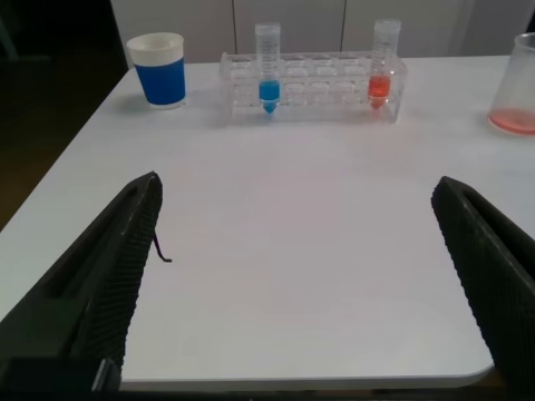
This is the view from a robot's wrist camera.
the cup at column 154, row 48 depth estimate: 0.521 meters
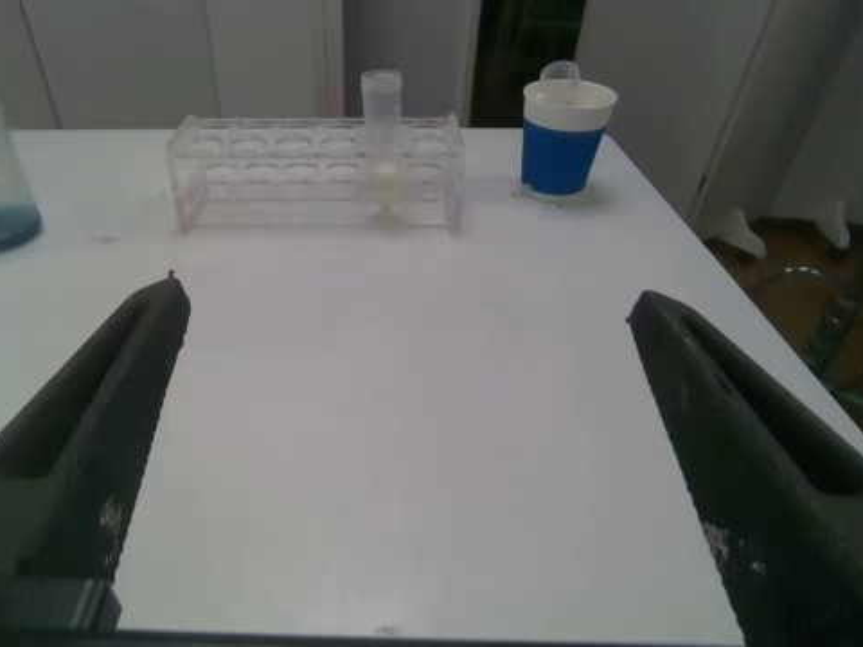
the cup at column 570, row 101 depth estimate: 0.495 meters
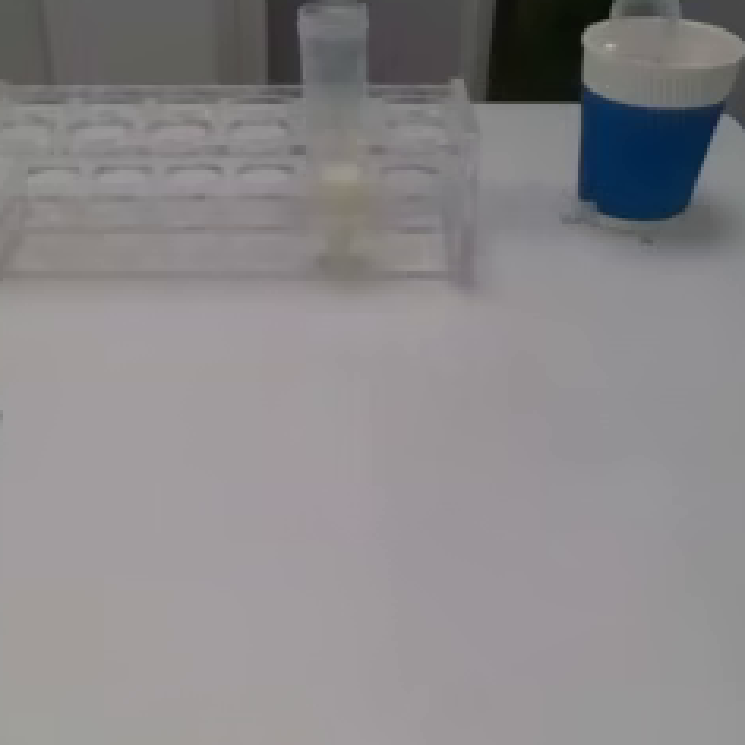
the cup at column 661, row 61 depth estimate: 0.501 meters
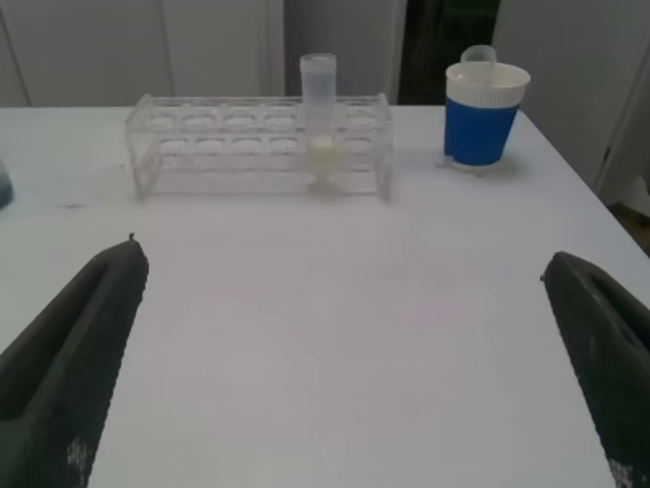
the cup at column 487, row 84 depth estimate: 0.504 meters
